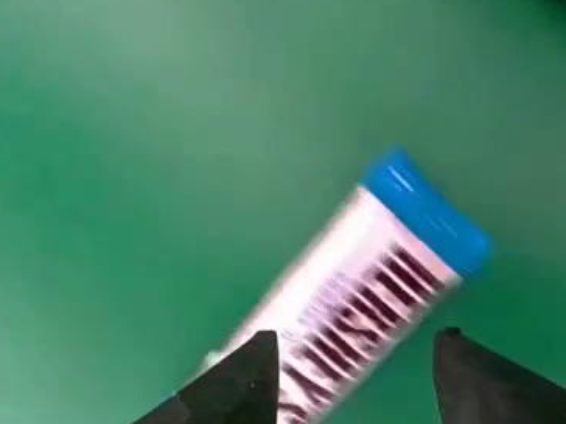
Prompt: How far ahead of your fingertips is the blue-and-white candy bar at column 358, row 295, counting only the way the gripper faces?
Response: 12 mm

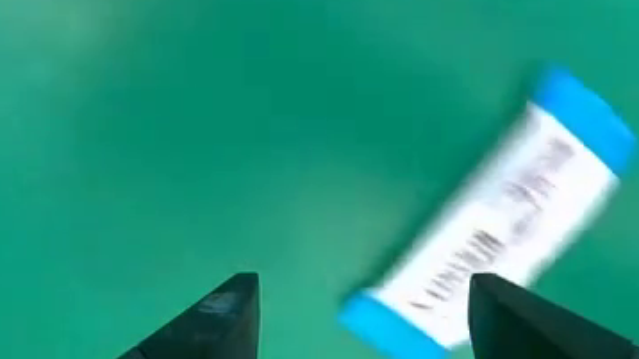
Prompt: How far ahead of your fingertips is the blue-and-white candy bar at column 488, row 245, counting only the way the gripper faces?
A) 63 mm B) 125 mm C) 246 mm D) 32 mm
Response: A

